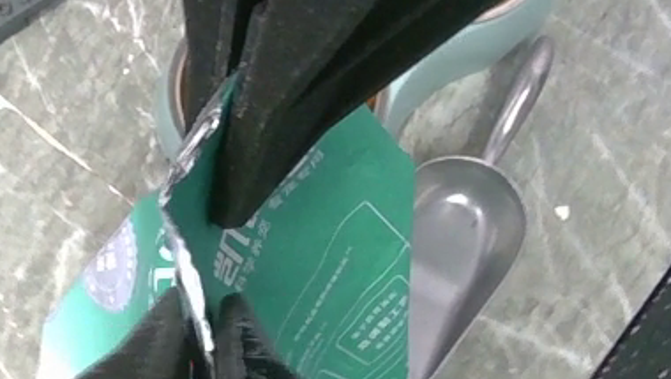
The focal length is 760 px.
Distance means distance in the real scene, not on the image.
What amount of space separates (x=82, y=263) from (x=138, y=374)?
41.0 cm

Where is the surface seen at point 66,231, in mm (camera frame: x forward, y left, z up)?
(484, 178, -28)

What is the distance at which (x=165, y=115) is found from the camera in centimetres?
46.7

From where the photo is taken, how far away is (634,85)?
0.543 metres

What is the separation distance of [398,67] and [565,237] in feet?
1.265

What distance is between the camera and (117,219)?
1.605 feet

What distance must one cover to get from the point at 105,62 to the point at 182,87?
92 millimetres

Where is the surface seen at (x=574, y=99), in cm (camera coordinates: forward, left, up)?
(53.7, -15.7, 6.0)

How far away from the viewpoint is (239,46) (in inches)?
4.94

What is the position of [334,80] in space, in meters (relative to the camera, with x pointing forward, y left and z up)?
(0.136, 0.001, 0.019)

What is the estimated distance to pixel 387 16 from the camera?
0.426 ft

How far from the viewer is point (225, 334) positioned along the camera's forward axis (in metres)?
0.115

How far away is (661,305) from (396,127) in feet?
0.655

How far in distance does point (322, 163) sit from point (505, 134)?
12.35 inches

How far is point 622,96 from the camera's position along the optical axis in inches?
21.26

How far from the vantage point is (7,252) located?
18.79 inches

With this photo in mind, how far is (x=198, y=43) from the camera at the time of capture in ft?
0.427
